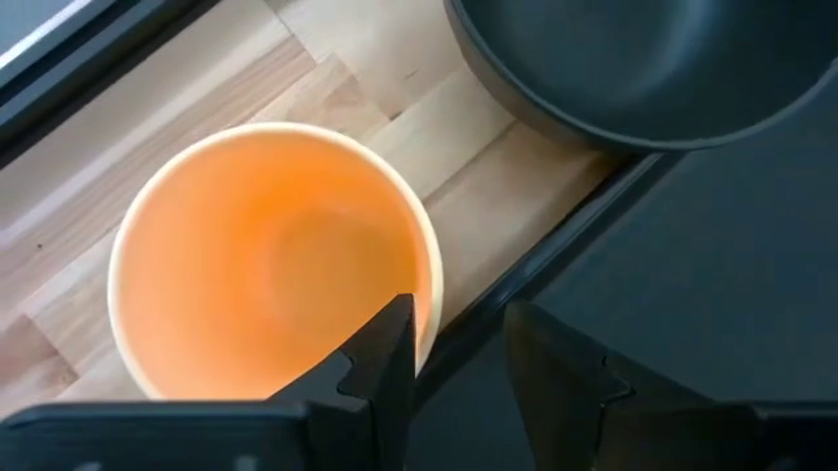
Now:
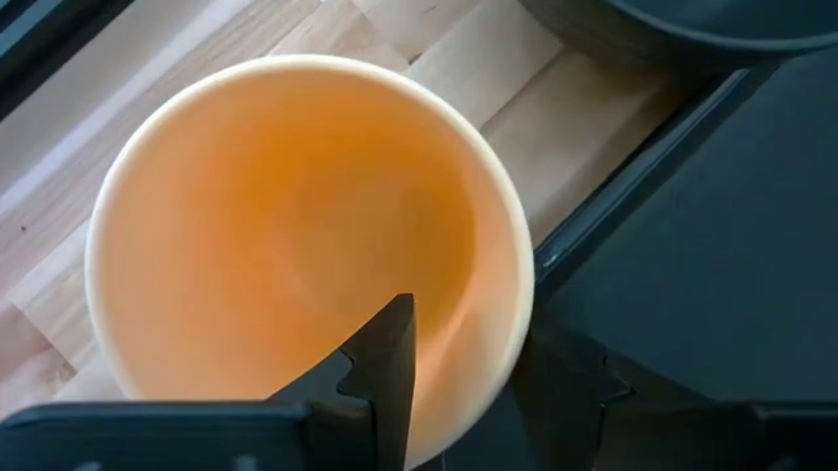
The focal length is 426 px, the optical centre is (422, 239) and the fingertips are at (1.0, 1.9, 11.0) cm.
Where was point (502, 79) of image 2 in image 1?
[468, 138]
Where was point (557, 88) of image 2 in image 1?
[516, 148]
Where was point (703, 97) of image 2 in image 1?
[631, 167]
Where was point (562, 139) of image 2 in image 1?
[519, 190]
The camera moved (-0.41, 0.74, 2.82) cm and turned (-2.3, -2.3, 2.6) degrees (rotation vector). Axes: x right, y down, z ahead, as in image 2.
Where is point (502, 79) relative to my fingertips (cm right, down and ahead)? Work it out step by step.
Same point in image 1: (468, 138)
Lens distortion: small
With the camera's turn undone = (468, 138) rotated by (2.3, 2.3, -2.6) degrees = (481, 117)
Parallax in y = 117 - 79 = 38 px
Pixels from centre = 117 - 239 = -122 px
Depth = (focal length * move down - pixels from centre * move ahead) / parallax = (426 * 0.74 - (-122) * 2.82) / 38 = (315.24 - (-344.04)) / 38 = 659.28 / 38 = 17.3 cm
Right of the camera = (x - centre x) * depth / focal length = (502 - 422) * 17.3 / 426 = 3.2 cm
Down from the camera = (y - centre y) * depth / focal length = (79 - 239) * 17.3 / 426 = -6.5 cm
Offset = (right, down, depth) - fingertips = (3.2, -6.5, 17.3) - (1.0, 1.9, 11.0) = (2.2, -8.4, 6.3) cm
Is that point where the fingertips would close? no
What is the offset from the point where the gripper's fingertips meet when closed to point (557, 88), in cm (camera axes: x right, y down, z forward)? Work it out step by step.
Same point in image 1: (516, 148)
Lens distortion: small
With the camera's turn undone = (516, 148) rotated by (2.3, 2.3, -2.6) degrees = (530, 124)
Parallax in y = 124 - 88 = 36 px
Pixels from centre = 124 - 239 = -115 px
Depth = (focal length * move down - pixels from centre * move ahead) / parallax = (426 * 0.74 - (-115) * 2.82) / 36 = (315.24 - (-324.3)) / 36 = 639.54 / 36 = 17.8 cm
Right of the camera = (x - centre x) * depth / focal length = (557 - 422) * 17.8 / 426 = 5.6 cm
Down from the camera = (y - centre y) * depth / focal length = (88 - 239) * 17.8 / 426 = -6.3 cm
Offset = (right, down, depth) - fingertips = (5.6, -6.3, 17.8) - (1.0, 1.9, 11.0) = (4.6, -8.2, 6.8) cm
Is that point where the fingertips would close? no
